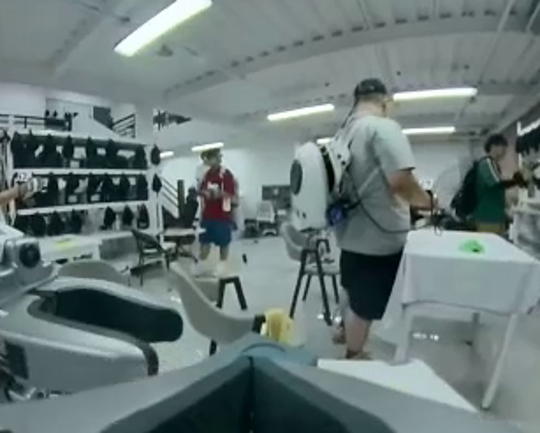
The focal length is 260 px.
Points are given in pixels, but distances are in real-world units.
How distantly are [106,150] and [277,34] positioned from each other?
2474mm

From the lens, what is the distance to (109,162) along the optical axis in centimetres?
296.9

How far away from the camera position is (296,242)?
85.02 inches

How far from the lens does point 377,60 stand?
3.283 metres

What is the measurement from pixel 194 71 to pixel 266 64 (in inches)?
42.85

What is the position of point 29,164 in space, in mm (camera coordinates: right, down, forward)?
(-2459, -559, 2109)

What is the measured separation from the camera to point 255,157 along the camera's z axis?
5.023m

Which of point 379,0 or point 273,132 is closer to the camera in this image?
point 379,0

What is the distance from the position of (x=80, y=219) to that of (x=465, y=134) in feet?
21.472

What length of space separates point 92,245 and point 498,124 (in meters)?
6.799

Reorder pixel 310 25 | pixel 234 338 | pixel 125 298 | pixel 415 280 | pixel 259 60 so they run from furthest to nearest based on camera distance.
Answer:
pixel 259 60 > pixel 310 25 > pixel 415 280 > pixel 234 338 > pixel 125 298

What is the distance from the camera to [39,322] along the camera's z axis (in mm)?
98

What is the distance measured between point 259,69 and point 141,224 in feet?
8.599

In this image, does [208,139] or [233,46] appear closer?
[233,46]

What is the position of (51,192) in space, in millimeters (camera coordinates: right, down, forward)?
(-2332, -276, 2335)

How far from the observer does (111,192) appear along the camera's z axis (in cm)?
301.3

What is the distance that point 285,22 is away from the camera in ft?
8.183

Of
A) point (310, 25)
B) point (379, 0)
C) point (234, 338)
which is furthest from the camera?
point (310, 25)

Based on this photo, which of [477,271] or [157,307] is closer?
[157,307]

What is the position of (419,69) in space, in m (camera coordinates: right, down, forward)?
(2.239, -2.209, 3.406)

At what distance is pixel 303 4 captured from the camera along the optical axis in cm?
219.5

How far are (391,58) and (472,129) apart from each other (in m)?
2.740

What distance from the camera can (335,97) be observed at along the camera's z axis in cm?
461.3
